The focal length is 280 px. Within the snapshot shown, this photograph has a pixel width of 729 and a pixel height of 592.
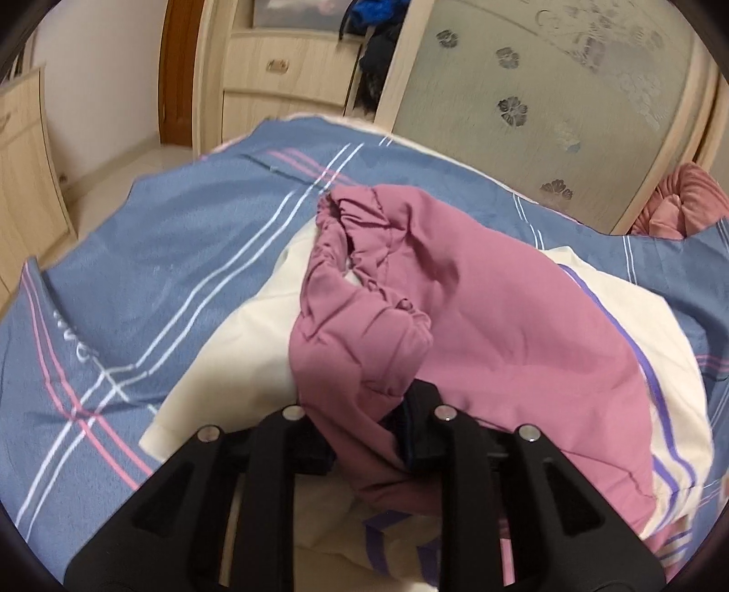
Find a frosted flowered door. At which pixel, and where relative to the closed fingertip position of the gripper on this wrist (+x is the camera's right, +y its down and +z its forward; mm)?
(538, 100), offset (421, -499, 333)

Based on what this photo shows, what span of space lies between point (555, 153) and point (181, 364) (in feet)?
2.745

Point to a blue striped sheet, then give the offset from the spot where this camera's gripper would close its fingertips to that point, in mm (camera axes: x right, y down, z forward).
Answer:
[151, 255], offset (-188, -67, 62)

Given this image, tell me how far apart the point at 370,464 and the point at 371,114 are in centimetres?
79.3

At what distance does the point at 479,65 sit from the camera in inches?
17.79

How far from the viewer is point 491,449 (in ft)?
0.218

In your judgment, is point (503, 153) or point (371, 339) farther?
point (503, 153)

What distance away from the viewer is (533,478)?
4.9 cm

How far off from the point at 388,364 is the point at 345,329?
0.020 m

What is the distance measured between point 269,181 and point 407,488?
12.39 inches

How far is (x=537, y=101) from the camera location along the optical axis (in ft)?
1.533

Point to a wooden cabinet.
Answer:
(23, 160)

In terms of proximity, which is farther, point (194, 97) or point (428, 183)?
point (194, 97)

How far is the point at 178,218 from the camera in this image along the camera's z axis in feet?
0.745

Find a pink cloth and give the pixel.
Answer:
(679, 205)

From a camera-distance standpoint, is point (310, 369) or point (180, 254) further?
point (180, 254)

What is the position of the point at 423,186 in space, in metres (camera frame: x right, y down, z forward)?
(0.082, -0.148, 0.370)

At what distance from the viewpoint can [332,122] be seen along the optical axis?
20.97 inches

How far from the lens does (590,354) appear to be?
0.112m

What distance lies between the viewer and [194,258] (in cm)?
20.0

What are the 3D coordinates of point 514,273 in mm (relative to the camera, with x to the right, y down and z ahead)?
(72, -9, 121)
